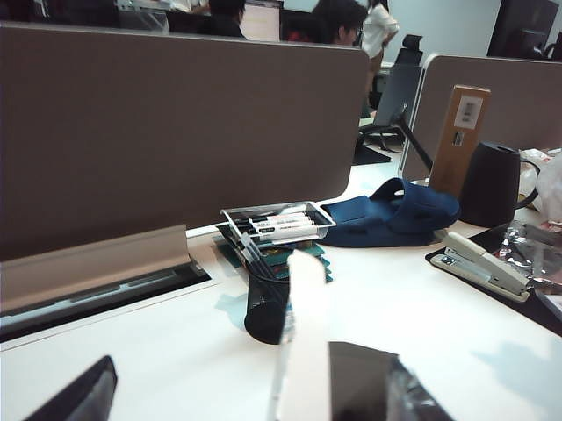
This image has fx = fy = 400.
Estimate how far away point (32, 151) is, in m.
0.536
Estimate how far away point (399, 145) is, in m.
1.493
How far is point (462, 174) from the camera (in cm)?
84.9
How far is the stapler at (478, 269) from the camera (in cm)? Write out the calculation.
True size: about 5.9 cm
Edge pixels: (473, 283), (487, 251)
Size in the image = sqrt((487 - 473)^2 + (283 - 251)^2) = 35 px
Depth = focal length * true size / size in the image = 400 * 5.9 / 35 = 67.4 cm
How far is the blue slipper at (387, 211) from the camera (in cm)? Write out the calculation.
True size: about 13.5 cm
Edge pixels: (387, 181), (389, 246)
Size in the image = sqrt((389 - 387)^2 + (246 - 181)^2) = 65 px
Depth = focal length * true size / size in the image = 400 * 13.5 / 65 = 83.1 cm
